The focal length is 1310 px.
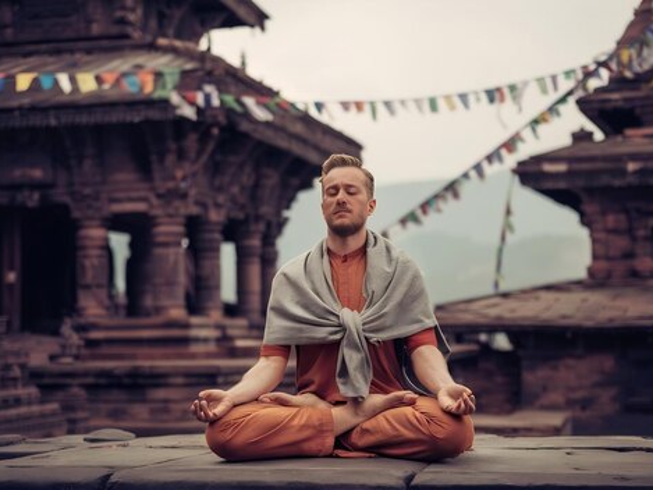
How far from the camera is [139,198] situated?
64.8 ft

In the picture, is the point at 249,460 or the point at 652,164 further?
the point at 652,164

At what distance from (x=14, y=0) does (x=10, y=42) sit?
910 mm

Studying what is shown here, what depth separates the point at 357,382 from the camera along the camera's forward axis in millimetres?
6424

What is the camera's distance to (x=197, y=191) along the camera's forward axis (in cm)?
2001

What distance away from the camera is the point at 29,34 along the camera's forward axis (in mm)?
22538

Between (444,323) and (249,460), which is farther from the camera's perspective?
(444,323)

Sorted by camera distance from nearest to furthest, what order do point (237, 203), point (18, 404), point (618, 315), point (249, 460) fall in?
point (249, 460) < point (18, 404) < point (618, 315) < point (237, 203)

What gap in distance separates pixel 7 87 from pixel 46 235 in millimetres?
4296

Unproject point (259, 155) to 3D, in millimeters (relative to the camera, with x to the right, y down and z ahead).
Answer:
(-1143, -1536, 22455)

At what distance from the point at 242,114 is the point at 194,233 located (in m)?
2.45

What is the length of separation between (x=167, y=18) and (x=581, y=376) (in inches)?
424

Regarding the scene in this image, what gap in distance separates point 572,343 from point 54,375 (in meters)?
7.29

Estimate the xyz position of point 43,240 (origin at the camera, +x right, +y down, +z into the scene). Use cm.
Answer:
(-508, -9, 2363)

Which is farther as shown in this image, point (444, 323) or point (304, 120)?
point (304, 120)

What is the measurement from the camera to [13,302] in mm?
21162

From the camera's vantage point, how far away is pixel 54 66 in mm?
20527

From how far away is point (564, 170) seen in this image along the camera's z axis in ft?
65.7

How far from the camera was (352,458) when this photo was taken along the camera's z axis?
6331 mm

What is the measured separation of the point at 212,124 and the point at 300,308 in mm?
12712

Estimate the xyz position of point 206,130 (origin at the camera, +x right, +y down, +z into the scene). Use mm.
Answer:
(-1769, -1697, 19400)

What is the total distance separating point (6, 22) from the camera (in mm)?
22575

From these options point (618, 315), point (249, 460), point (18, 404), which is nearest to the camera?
point (249, 460)
